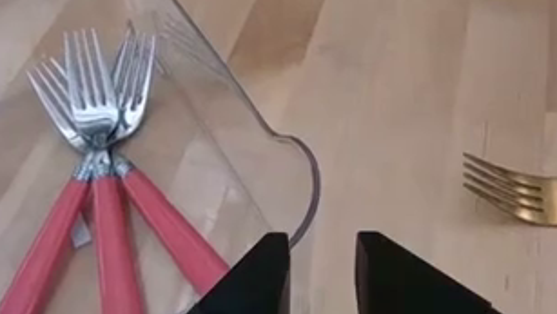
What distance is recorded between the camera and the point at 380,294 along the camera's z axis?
0.286 ft

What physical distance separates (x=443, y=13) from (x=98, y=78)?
0.719 feet

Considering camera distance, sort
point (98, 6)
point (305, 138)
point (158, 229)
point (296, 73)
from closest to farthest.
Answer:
point (158, 229), point (305, 138), point (296, 73), point (98, 6)

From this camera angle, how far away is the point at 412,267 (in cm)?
8.9

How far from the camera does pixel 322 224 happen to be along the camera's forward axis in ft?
0.974

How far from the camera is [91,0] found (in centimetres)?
42.3

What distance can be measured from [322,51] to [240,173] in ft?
0.326

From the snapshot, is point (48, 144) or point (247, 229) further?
point (48, 144)

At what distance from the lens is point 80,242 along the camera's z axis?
0.302 metres

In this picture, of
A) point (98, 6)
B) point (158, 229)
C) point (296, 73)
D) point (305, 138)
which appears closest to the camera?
point (158, 229)

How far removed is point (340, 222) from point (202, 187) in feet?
0.253

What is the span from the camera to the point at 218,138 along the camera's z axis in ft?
1.102

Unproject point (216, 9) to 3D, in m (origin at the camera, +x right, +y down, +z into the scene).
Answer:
(-0.043, -0.101, 0.402)

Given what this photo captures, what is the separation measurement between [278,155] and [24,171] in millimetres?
149

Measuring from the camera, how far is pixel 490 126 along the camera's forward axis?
0.319 m

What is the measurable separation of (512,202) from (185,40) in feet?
0.735

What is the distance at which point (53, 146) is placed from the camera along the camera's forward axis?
0.346 meters

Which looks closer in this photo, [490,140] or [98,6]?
[490,140]

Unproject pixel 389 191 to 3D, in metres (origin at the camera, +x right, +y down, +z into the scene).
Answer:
(0.056, 0.018, 0.303)

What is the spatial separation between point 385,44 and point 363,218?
0.124 meters

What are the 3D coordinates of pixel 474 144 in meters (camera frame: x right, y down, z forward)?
(0.104, -0.007, 0.313)

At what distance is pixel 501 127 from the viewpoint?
0.317m

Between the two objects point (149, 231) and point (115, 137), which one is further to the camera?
point (115, 137)
